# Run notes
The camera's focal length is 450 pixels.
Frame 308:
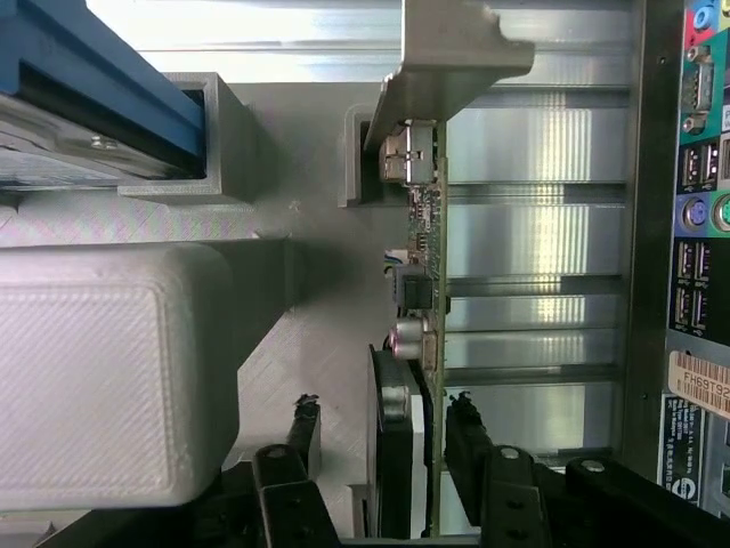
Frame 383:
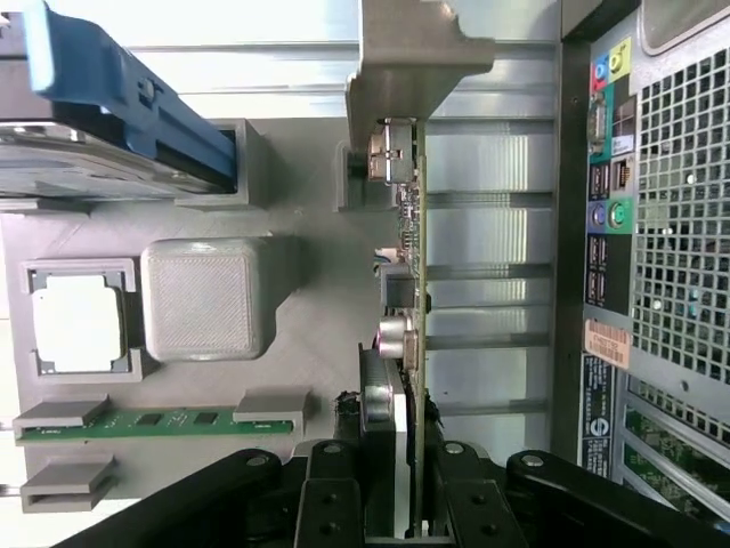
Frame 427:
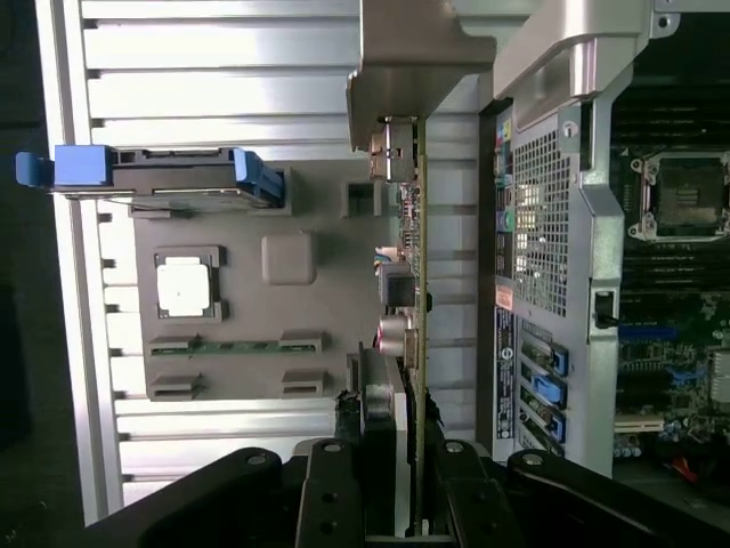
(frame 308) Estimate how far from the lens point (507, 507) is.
8.2 centimetres.
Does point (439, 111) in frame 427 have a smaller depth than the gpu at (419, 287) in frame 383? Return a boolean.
False
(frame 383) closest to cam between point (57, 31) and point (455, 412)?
Point (57, 31).
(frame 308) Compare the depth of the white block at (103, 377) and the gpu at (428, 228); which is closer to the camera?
The white block.
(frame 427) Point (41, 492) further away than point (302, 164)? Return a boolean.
True
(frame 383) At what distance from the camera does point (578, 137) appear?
22.8 centimetres.
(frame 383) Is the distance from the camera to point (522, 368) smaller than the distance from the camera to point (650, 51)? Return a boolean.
False
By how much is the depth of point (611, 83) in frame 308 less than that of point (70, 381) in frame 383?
4.7 centimetres.
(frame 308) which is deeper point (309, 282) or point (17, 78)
Point (309, 282).
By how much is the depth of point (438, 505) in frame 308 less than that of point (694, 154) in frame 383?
4.4 centimetres.
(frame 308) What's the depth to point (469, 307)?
19.5 centimetres.
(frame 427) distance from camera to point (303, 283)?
25.3 centimetres.
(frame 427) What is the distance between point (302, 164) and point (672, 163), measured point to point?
31.3 centimetres.
